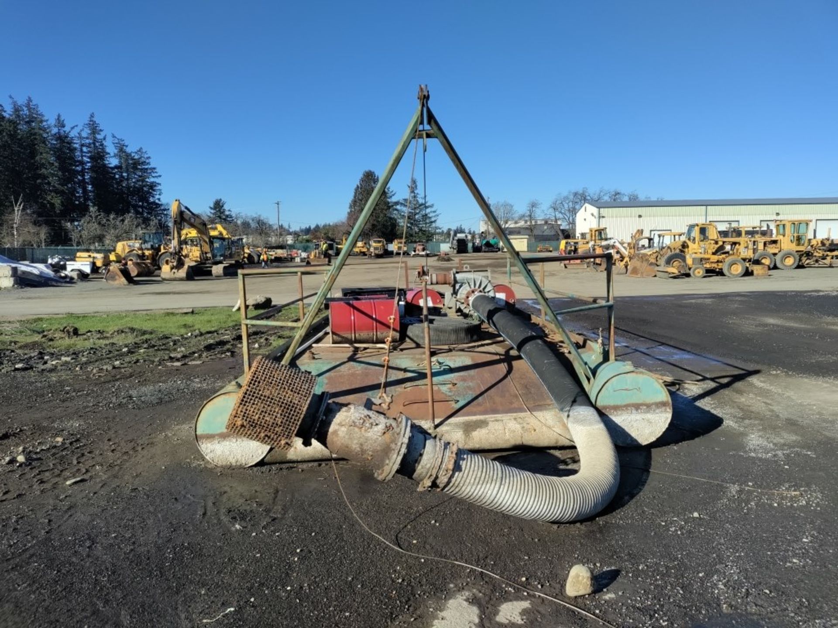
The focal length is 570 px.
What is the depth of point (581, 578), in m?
2.793
